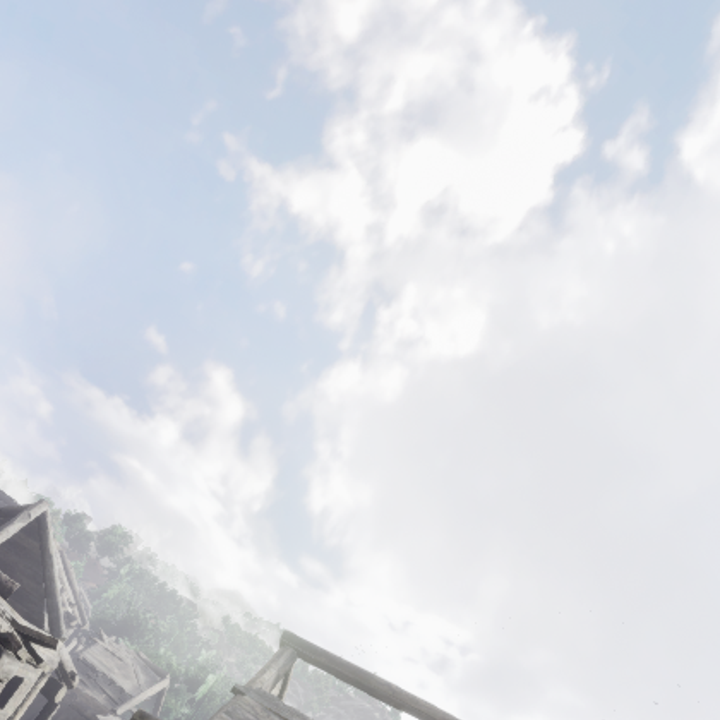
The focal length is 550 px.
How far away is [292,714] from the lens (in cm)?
987

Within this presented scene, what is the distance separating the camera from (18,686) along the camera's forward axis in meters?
15.5

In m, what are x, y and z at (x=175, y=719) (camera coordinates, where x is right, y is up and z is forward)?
(-13.81, -27.01, 39.36)

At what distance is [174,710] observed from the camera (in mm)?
36602

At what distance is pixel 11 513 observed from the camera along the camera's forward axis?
64.8ft

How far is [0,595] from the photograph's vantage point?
13355mm

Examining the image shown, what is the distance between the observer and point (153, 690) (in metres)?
29.5

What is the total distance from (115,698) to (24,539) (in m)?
14.2

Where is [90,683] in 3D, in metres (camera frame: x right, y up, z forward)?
(-14.24, -17.13, 27.81)

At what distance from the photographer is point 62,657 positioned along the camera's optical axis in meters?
17.0

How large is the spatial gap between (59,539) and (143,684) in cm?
5139

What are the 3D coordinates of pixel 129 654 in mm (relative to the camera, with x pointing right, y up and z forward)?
(-13784, -17677, 31634)

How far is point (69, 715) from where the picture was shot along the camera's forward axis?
26.0 m

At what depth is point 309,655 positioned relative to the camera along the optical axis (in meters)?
12.9
